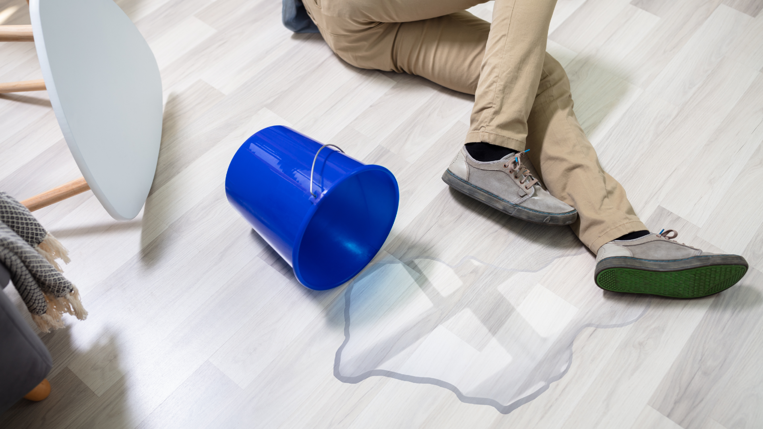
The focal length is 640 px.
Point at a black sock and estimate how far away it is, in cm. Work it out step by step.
Position in the image: (487, 151)
Edges: (466, 149), (515, 153)
Span in pixels = sqrt((515 - 466)^2 + (153 - 149)^2) = 49 px
Real span: about 10.3 cm
Distance = focal length * real span / span in pixels = 640 * 10.3 / 49 = 134.5 cm
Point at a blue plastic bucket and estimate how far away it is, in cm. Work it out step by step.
Position in the image: (318, 216)
Edges: (236, 152), (378, 250)
Span in pixels = sqrt((378 - 236)^2 + (250 - 152)^2) = 173 px
Real span: about 33.8 cm
Distance = focal length * real span / span in pixels = 640 * 33.8 / 173 = 125.0 cm
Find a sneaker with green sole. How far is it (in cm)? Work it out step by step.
Position in the image: (665, 268)
Edges: (597, 263), (744, 273)
Span in pixels = sqrt((744 - 597)^2 + (273 - 263)^2) = 147 px
Real span: about 28.8 cm
Distance = focal length * real span / span in pixels = 640 * 28.8 / 147 = 125.4 cm
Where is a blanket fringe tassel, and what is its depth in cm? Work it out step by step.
Position in the image: (59, 310)
Edges: (36, 323), (80, 300)
Span in pixels = sqrt((80 - 36)^2 + (323 - 300)^2) = 50 px
Real span: about 8.8 cm
Distance = focal length * real span / span in pixels = 640 * 8.8 / 50 = 112.6 cm
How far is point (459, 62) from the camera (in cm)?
149.6
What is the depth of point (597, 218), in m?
1.289
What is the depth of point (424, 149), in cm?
150.1
